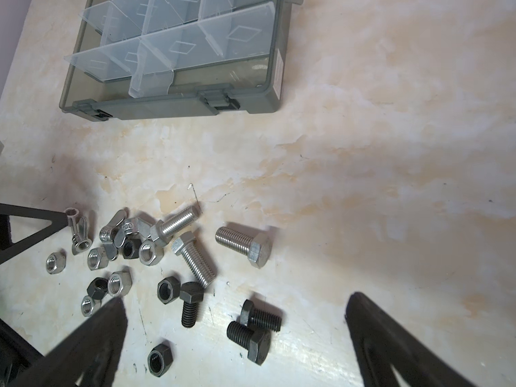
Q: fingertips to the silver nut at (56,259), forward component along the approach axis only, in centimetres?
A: approx. 17.1 cm
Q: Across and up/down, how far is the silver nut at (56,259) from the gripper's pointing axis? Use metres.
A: 0.242 m to the left, 0.147 m down
